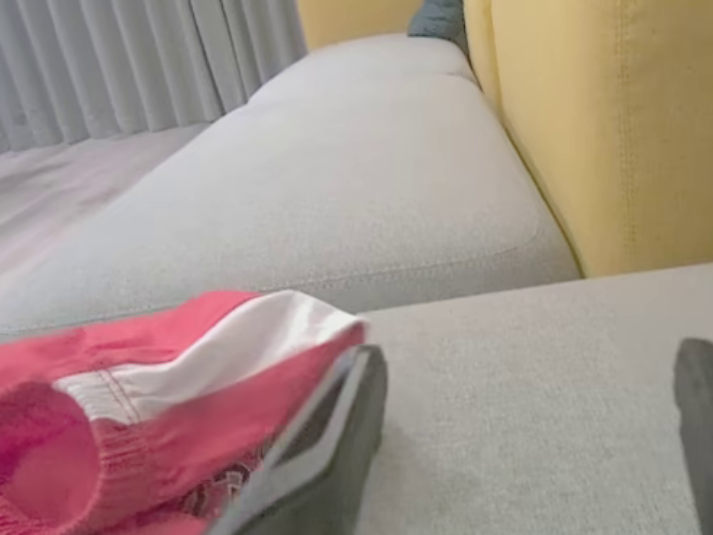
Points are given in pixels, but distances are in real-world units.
Find the distance between point (x=476, y=432) and point (x=83, y=466).
They're about 148 mm apart.
distance from point (x=647, y=467) to point (x=300, y=345)?
roughly 141 mm
Which is nearer in depth, point (x=83, y=466) or point (x=476, y=432)?
Point (x=83, y=466) is nearer.
Which one is less deep in the scene, point (x=352, y=274) or point (x=300, y=345)?
That's point (x=300, y=345).
Please determine whether point (x=478, y=297) is closer to the camera than point (x=438, y=247). Write 1 for yes and 0 for no.
1
Point (x=647, y=467) — depth?
I'd say 259 mm.
